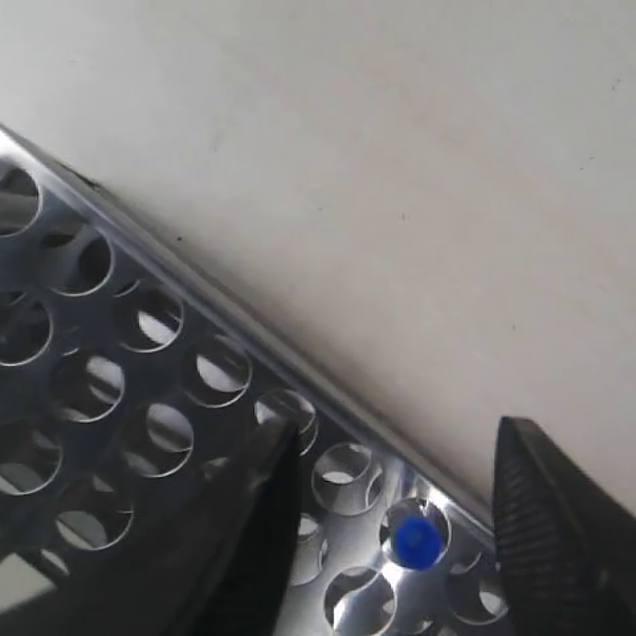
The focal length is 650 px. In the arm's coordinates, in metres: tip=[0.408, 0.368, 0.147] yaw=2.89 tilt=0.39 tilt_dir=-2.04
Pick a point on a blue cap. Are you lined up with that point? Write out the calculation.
Blue cap: pixel (419, 543)
Going straight down, the gripper lands at: (362, 371)
Offset right in the image: about 0.010 m
Offset up in the image: about -0.030 m
Image right, in the arm's axes = (cos(yaw), sin(yaw)) = (cos(2.89), sin(2.89)) = (-0.969, 0.249)
Image up, in the arm's axes = (-sin(yaw), cos(yaw)) = (-0.249, -0.969)
Move = offset right * image right + offset up * image up = 0.010 * (-0.969, 0.249) + (-0.030) * (-0.249, -0.969) = (-0.002, 0.032) m
New position = tip + move = (0.408, 0.368) + (-0.002, 0.032) = (0.406, 0.400) m
Length of the move = sqrt((-0.002)^2 + 0.032^2) = 0.032 m
Lined up (within 0.02 m)? 0.032 >= 0.02, so no
